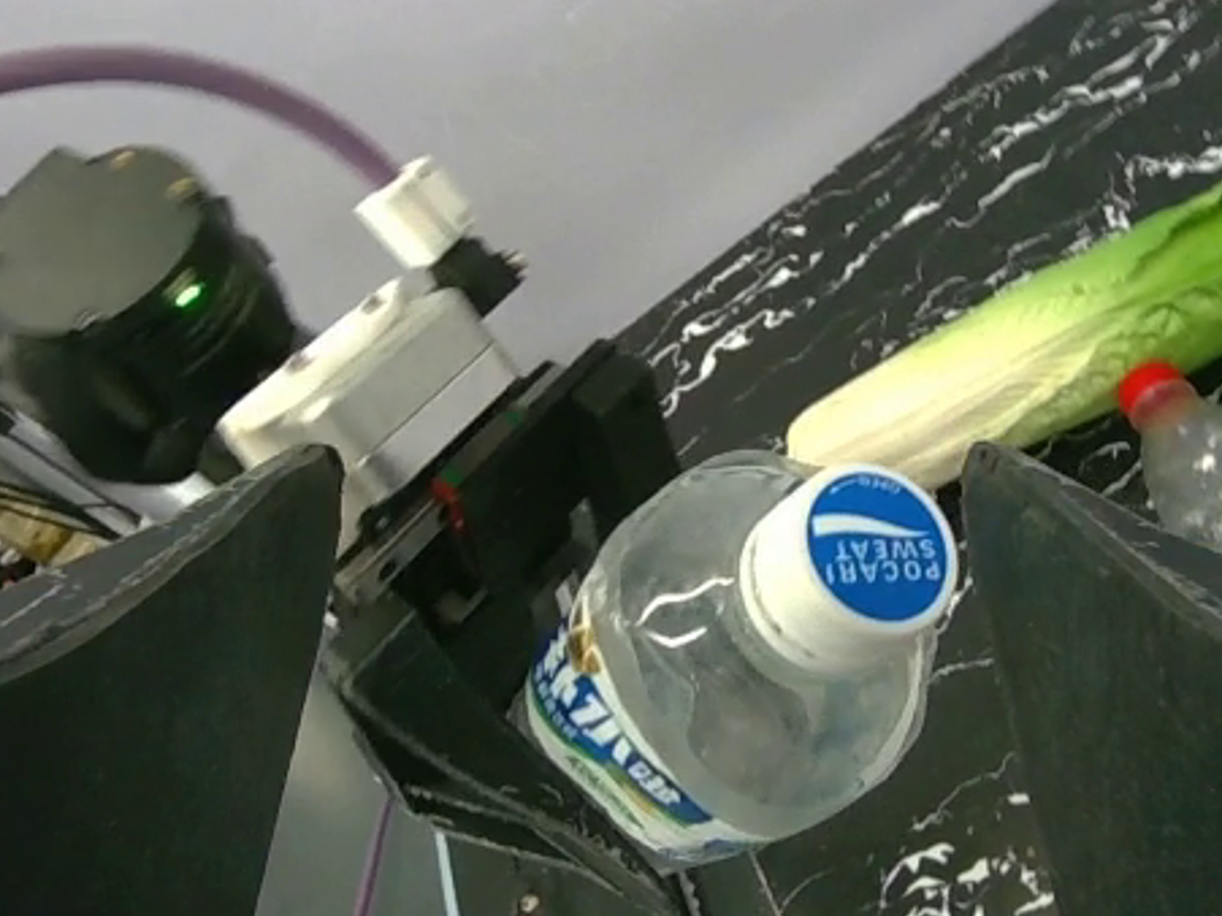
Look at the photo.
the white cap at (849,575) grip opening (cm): 3.5
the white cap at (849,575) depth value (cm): 16.3
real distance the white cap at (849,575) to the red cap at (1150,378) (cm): 39.7
